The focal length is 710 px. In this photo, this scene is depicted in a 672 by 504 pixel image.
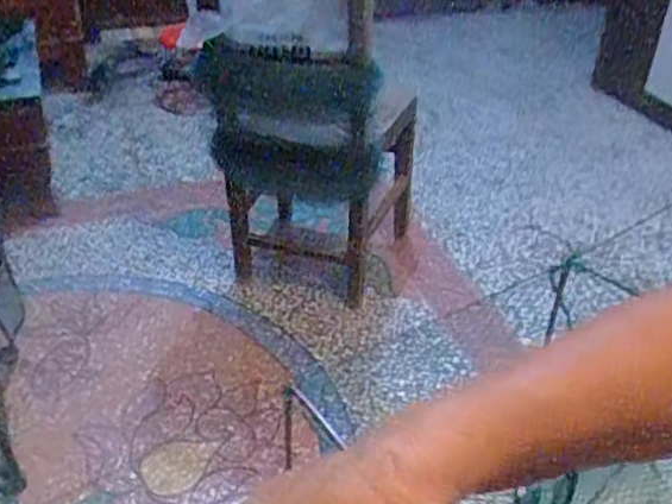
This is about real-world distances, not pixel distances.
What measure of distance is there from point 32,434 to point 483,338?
1046 millimetres

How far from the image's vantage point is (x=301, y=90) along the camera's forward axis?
1621 millimetres

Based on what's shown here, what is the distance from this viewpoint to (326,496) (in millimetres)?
267

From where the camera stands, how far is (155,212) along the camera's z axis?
215.1cm

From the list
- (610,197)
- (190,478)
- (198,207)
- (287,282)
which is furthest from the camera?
(610,197)

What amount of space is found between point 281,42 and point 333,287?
26.43 inches

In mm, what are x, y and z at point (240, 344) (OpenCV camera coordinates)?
(-234, 226, 1744)

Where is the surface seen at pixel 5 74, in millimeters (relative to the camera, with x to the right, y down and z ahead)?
(-883, -475, 1873)

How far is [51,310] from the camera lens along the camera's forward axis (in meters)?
1.74

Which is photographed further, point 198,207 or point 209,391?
point 198,207

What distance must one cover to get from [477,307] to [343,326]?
0.35 metres

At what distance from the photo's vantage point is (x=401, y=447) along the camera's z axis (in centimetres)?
26.9

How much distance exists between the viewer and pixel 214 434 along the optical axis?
1481mm

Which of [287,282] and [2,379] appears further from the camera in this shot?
[287,282]

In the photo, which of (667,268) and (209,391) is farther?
(667,268)

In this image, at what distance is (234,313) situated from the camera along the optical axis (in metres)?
1.81

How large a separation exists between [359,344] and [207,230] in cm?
62.0

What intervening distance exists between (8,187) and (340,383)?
1.01 m

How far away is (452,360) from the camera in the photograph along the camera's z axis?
171.6 centimetres

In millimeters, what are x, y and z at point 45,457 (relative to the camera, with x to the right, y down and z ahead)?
(-587, 415, 1421)

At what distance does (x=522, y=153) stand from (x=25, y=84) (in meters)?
1.70

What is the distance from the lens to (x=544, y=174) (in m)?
2.57

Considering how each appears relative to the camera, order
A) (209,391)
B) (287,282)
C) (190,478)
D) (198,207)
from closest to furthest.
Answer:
(190,478), (209,391), (287,282), (198,207)
